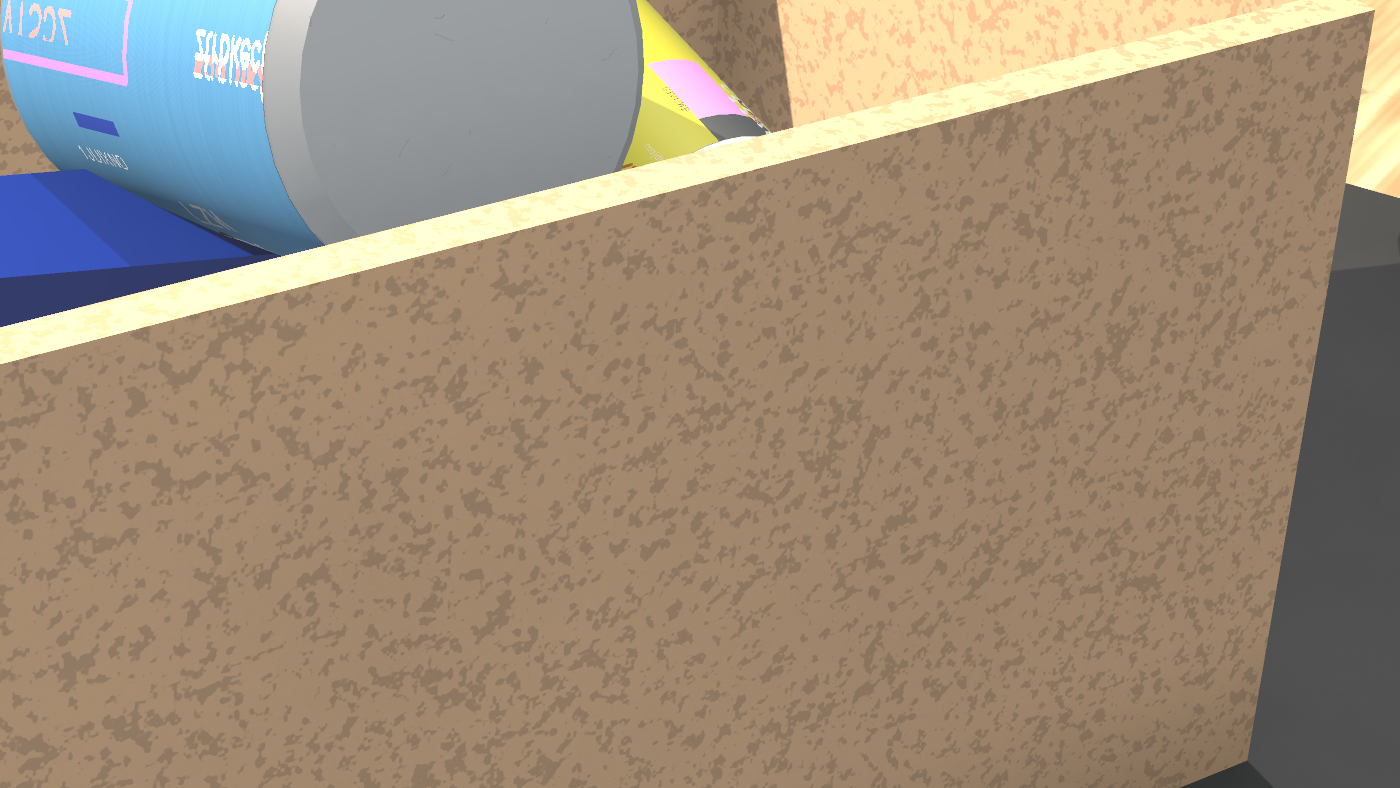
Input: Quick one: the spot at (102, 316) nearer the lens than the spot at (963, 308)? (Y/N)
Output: Y
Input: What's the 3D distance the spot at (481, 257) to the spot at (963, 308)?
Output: about 105 millimeters
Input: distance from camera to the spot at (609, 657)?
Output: about 579 millimeters
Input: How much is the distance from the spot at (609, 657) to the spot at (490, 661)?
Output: about 25 millimeters
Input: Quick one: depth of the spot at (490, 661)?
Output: about 563 millimeters
